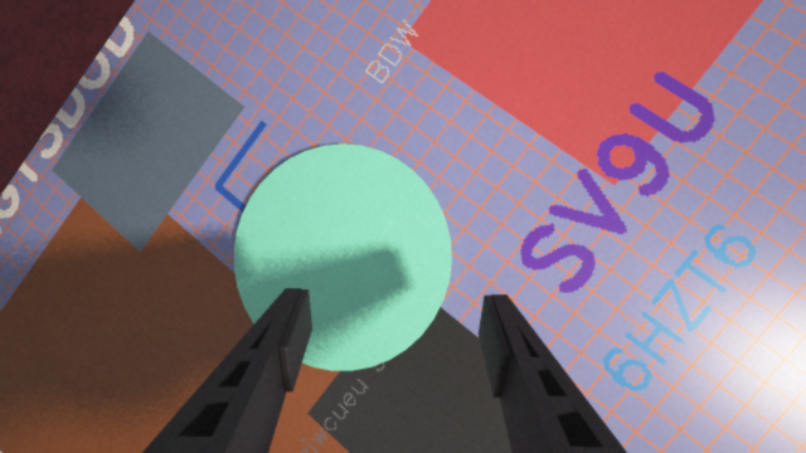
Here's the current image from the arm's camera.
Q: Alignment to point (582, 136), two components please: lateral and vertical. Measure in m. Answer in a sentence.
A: To point right at point (582, 136), I need to shift 0.069 m to the right and 0.036 m up.
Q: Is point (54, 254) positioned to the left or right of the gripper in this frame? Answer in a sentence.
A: Measured against the claw, point (54, 254) lies left.
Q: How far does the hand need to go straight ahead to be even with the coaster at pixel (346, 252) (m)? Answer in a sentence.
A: The forward distance from the fingertips along the gripper's axis to the coaster is 0.046 m.
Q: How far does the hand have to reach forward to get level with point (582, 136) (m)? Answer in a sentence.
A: The approach depth from the fingertips to point (582, 136) is about 0.059 m.
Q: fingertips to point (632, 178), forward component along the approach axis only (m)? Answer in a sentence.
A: For the fingertips to be even with point (632, 178), the arm must advance 0.048 m.
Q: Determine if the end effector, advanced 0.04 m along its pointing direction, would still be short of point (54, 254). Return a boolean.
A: true
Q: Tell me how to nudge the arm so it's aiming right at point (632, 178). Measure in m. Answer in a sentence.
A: For the TCP to aim directly at point (632, 178), the required in-plane correction is 0.086 m to the right and 0.023 m up.
